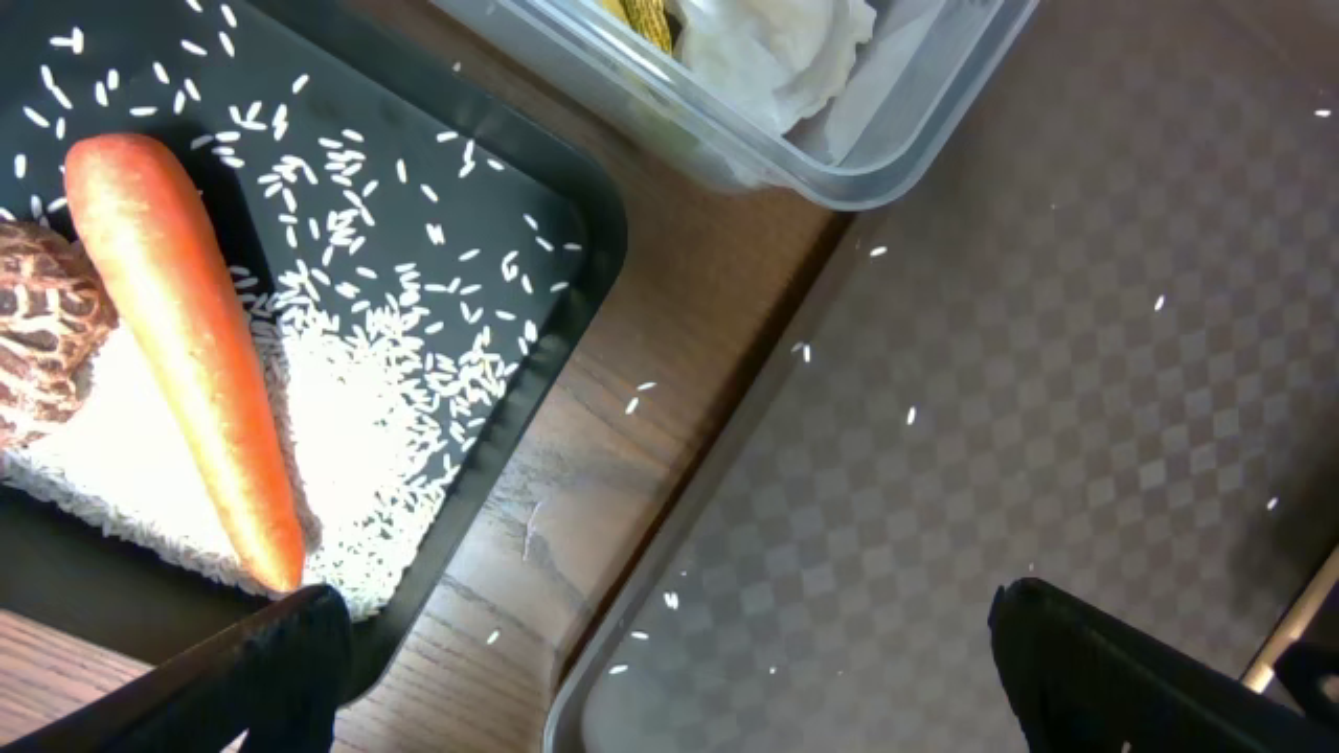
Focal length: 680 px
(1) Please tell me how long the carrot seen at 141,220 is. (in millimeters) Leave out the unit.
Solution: 130
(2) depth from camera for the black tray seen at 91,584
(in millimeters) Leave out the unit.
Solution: 206
